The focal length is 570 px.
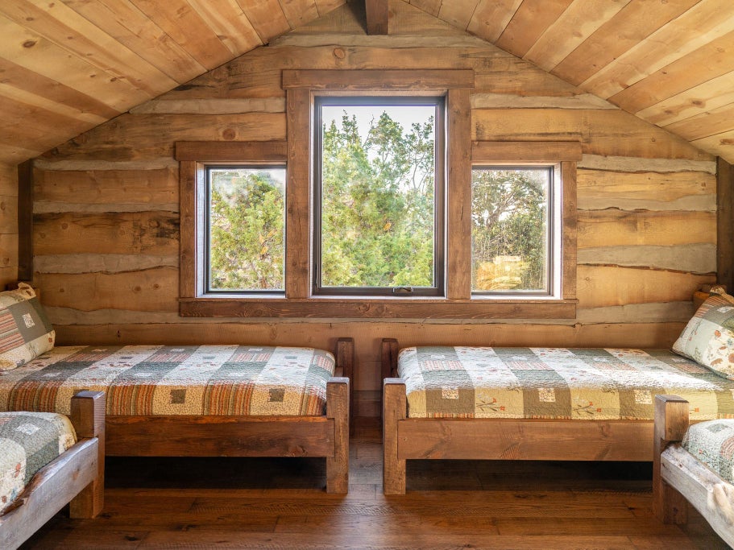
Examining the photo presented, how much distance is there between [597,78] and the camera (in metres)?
3.04

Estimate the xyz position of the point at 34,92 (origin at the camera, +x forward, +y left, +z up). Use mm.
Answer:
(2628, 1528, 840)

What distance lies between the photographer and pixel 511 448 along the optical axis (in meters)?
2.40

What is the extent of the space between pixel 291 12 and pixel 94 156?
1.41m

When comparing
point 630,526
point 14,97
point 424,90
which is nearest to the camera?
point 630,526

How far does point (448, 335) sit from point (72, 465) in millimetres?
2027

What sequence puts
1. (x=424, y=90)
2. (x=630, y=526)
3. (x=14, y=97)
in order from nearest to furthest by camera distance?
(x=630, y=526) < (x=14, y=97) < (x=424, y=90)

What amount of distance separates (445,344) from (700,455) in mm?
1537

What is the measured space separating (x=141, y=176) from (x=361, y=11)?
160 centimetres

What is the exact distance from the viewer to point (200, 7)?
2.56 m

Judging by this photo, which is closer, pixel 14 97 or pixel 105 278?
pixel 14 97

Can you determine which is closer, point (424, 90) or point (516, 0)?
point (516, 0)

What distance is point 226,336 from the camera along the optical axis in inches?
133

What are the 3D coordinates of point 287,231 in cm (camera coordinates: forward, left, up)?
(331, 46, 25)

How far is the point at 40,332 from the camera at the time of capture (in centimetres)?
302

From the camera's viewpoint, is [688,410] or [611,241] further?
[611,241]

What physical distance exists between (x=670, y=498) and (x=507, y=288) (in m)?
1.52

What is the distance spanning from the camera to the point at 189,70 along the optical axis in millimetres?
3169

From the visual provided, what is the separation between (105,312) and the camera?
3.38m

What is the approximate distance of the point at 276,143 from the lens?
329 cm

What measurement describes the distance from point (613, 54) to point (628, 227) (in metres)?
1.01

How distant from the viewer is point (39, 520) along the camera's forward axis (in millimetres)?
1841

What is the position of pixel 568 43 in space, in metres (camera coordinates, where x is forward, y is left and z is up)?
(2.82, -1.00, 1.15)
